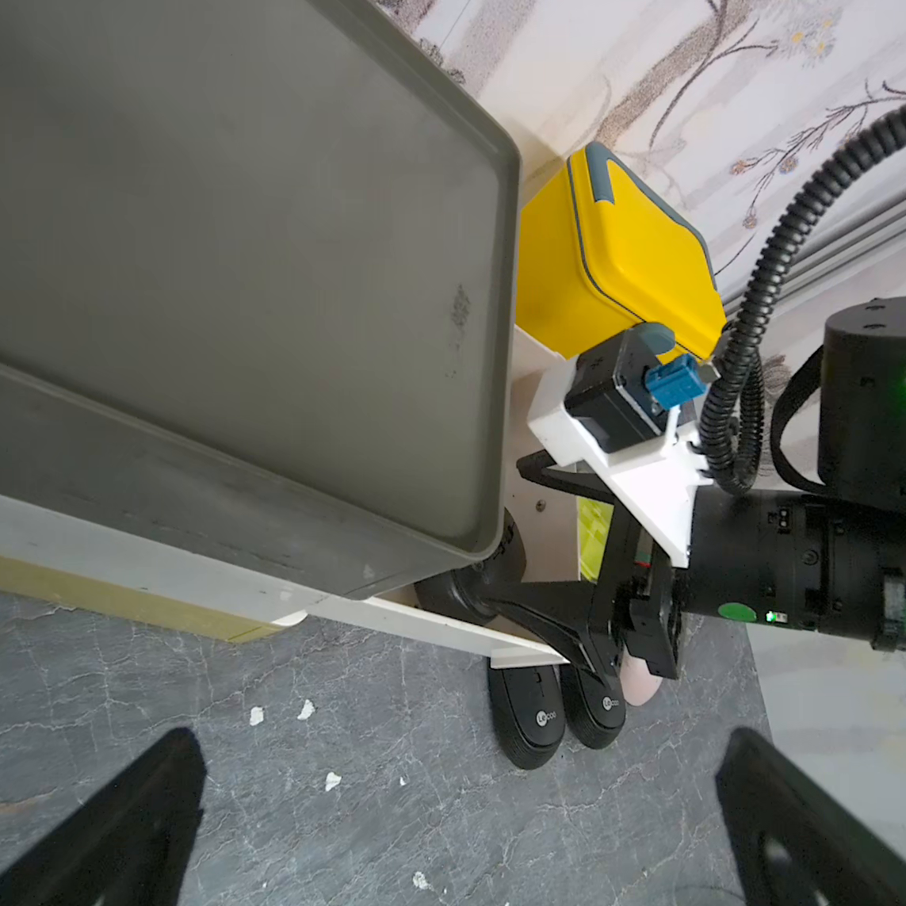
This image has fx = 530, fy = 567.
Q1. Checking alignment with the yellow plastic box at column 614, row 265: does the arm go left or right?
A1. Right.

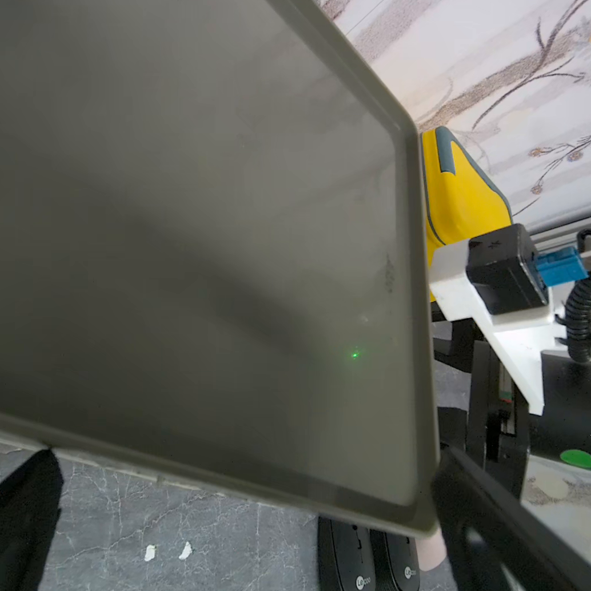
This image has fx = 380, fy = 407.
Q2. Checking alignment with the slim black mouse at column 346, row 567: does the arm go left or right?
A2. Right.

